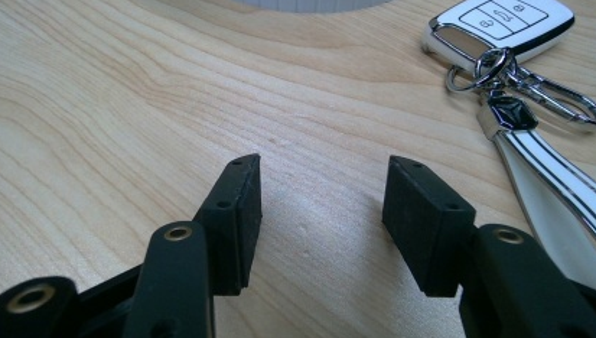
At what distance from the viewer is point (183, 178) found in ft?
0.38

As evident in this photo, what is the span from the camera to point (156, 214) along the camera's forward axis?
0.360 feet

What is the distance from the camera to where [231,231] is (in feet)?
0.23

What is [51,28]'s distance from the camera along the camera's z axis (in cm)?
16.0

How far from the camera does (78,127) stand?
0.13m

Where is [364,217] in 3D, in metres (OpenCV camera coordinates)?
(0.023, 0.017, 0.109)

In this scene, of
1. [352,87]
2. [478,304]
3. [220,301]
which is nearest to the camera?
[478,304]

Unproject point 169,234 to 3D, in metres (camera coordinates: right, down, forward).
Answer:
(-0.027, 0.014, 0.065)

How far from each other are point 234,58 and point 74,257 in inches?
4.07

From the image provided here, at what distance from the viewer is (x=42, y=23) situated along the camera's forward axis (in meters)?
0.16

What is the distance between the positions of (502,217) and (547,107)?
53mm

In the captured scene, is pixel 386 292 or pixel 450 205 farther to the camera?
pixel 386 292

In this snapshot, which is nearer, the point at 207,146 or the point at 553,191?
the point at 553,191

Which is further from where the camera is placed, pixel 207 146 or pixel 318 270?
pixel 207 146

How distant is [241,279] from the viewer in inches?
2.89

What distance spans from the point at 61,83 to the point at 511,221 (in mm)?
193

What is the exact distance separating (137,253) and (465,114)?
0.449 ft

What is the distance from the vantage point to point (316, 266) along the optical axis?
10.1 cm

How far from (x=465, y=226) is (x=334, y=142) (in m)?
0.07

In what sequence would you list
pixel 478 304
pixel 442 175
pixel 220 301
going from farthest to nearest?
pixel 442 175 → pixel 220 301 → pixel 478 304

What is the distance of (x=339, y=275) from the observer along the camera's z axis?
0.10m

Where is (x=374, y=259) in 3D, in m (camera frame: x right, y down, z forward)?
(0.025, 0.029, 0.102)

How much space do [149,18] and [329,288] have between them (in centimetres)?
16.0
